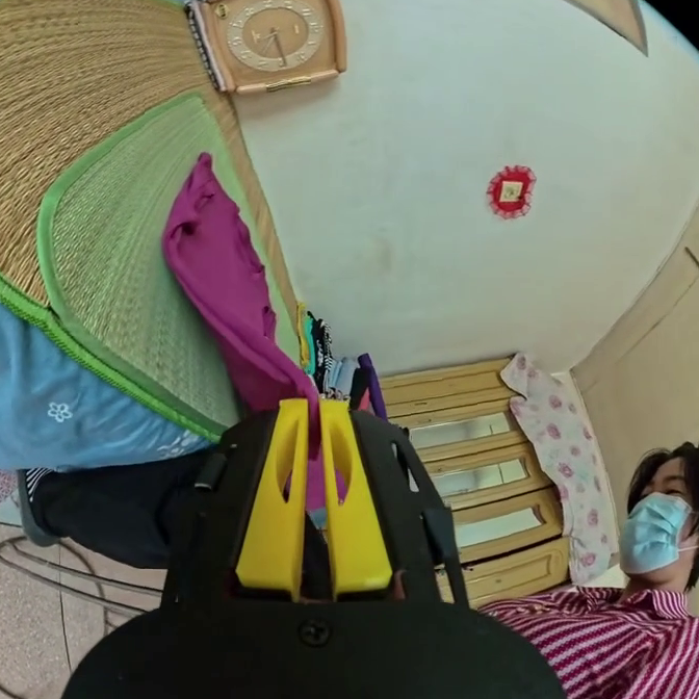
distance from camera to pixel (381, 263)?

1.66 m

how far away is pixel (563, 348) from the camera in this shot

2.92 m

Compared with pixel (516, 372), is pixel (265, 176) closer to the camera? Reply YES or NO.

YES

depth of pixel (529, 490)

2.09 m

How far does pixel (555, 268) lie from the point of view of this shot?

1.89 m

For this image, determine the depth of pixel (331, 285).

1.73 m

